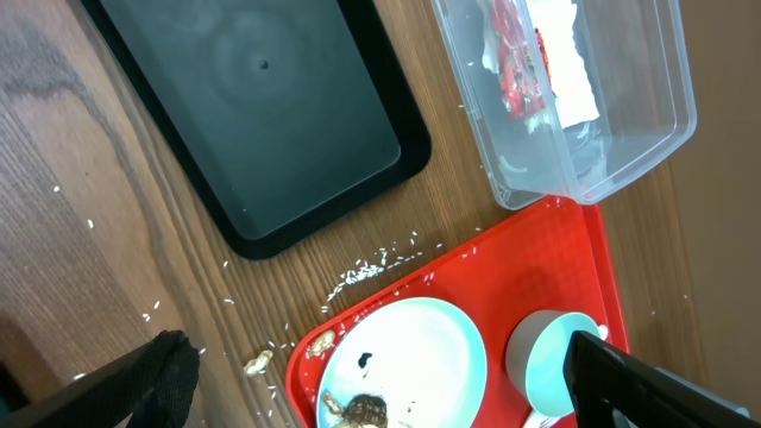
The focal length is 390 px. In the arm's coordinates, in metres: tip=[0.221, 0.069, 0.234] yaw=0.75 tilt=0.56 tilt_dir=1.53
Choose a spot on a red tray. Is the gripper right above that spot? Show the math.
Red tray: pixel (532, 266)
Going straight down, the gripper lands at: (256, 233)
Gap right in the picture: about 0.306 m
Gap up in the picture: about -0.051 m
Picture right, in the arm's axes = (cos(yaw), sin(yaw)) = (cos(0.75), sin(0.75)) = (0.732, 0.682)
Picture up, in the arm's axes = (-sin(yaw), cos(yaw)) = (-0.682, 0.732)
Move = gap right * picture right + gap up * picture up = 0.306 * (0.732, 0.682) + (-0.051) * (-0.682, 0.732) = (0.259, 0.171) m
Goal = tip + move = (0.221, 0.069) + (0.259, 0.171) = (0.480, 0.240) m
Length of the move = sqrt(0.259^2 + 0.171^2) = 0.310 m
Lined up (within 0.02 m)? 0.310 >= 0.02, so no
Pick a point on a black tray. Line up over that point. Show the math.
Black tray: pixel (294, 194)
Going straight down, the gripper lands at: (256, 233)
Gap right in the picture: about 0.031 m
Gap up in the picture: about 0.033 m
Picture right, in the arm's axes = (cos(yaw), sin(yaw)) = (cos(0.75), sin(0.75)) = (0.732, 0.682)
Picture up, in the arm's axes = (-sin(yaw), cos(yaw)) = (-0.682, 0.732)
Move = gap right * picture right + gap up * picture up = 0.031 * (0.732, 0.682) + 0.033 * (-0.682, 0.732) = (0.000, 0.045) m
Goal = tip + move = (0.221, 0.069) + (0.000, 0.045) = (0.221, 0.114) m
Length of the move = sqrt(0.000^2 + 0.045^2) = 0.045 m
Lined up already (within 0.02 m)? 0.045 >= 0.02, so no
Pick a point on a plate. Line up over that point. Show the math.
Plate: pixel (408, 358)
Going straight down, the gripper lands at: (256, 233)
Gap right in the picture: about 0.142 m
Gap up in the picture: about -0.131 m
Picture right, in the arm's axes = (cos(yaw), sin(yaw)) = (cos(0.75), sin(0.75)) = (0.732, 0.682)
Picture up, in the arm's axes = (-sin(yaw), cos(yaw)) = (-0.682, 0.732)
Move = gap right * picture right + gap up * picture up = 0.142 * (0.732, 0.682) + (-0.131) * (-0.682, 0.732) = (0.193, 0.001) m
Goal = tip + move = (0.221, 0.069) + (0.193, 0.001) = (0.414, 0.070) m
Length of the move = sqrt(0.193^2 + 0.001^2) = 0.193 m
Lined up already (within 0.02 m)? 0.193 >= 0.02, so no
